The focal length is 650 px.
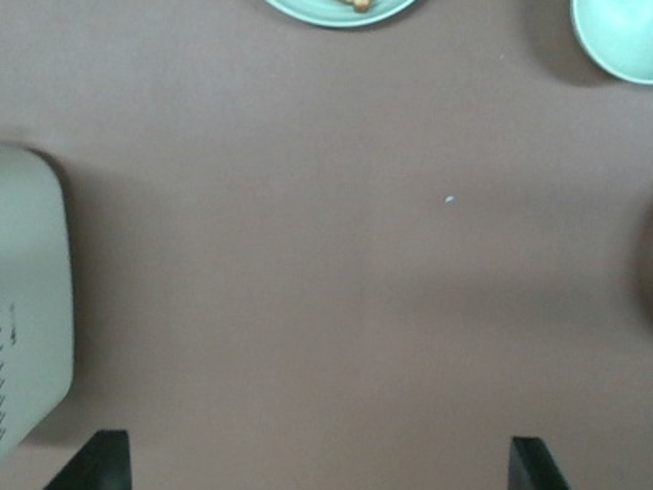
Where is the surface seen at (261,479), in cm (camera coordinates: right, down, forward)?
(-6.4, 23.1, 64.6)

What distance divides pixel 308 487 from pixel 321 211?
27.7cm

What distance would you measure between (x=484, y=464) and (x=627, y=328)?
19.2 cm

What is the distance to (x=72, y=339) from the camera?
0.60m

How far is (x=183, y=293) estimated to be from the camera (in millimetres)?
612

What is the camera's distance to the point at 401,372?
2.025ft

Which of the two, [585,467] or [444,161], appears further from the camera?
[585,467]

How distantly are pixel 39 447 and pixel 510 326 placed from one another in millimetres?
475

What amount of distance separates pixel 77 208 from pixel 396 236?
0.963 ft

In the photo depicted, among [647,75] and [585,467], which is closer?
[647,75]

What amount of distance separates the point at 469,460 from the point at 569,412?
10.8 centimetres

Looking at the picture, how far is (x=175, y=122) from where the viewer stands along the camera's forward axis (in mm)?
581

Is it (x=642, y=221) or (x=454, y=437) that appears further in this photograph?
(x=454, y=437)

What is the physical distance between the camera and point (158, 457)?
0.65 m

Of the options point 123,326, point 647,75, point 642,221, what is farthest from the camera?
point 123,326

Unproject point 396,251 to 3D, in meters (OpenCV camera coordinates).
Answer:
(0.065, 0.006, 0.595)

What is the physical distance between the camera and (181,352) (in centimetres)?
62.4

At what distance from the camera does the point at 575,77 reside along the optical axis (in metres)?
0.56

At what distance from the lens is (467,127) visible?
0.57 meters

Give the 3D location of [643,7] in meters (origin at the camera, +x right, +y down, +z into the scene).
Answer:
(0.272, -0.204, 0.530)

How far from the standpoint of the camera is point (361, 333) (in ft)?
2.01

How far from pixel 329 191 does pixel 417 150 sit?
0.288 ft

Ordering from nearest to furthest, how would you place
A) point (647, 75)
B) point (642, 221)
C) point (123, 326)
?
point (647, 75) < point (642, 221) < point (123, 326)
